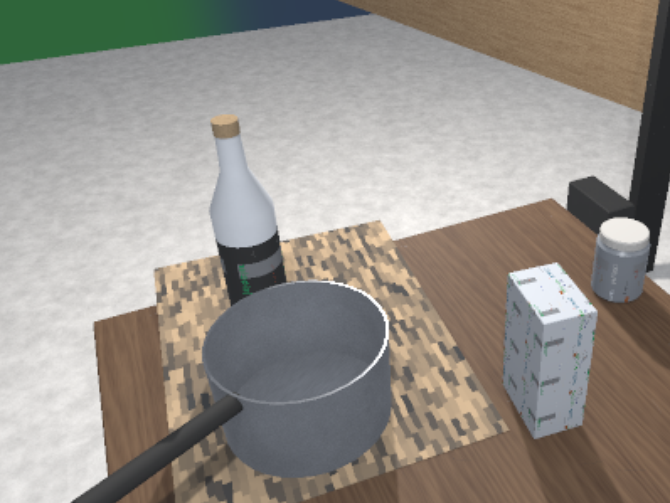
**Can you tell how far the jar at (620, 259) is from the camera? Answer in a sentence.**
The range from the camera to the jar at (620, 259) is 893 mm.

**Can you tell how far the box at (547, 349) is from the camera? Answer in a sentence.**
The range from the camera to the box at (547, 349) is 692 mm.

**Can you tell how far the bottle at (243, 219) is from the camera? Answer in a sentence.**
The range from the camera to the bottle at (243, 219) is 857 mm.

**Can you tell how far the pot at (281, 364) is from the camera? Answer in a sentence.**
The range from the camera to the pot at (281, 364) is 913 mm.

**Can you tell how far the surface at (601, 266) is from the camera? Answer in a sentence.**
The range from the camera to the surface at (601, 266) is 921 mm.

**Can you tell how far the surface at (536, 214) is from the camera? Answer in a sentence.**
The range from the camera to the surface at (536, 214) is 1150 mm.

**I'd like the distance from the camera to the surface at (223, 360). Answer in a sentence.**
Measured from the camera, the surface at (223, 360) is 842 mm away.

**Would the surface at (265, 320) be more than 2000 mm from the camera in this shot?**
No.

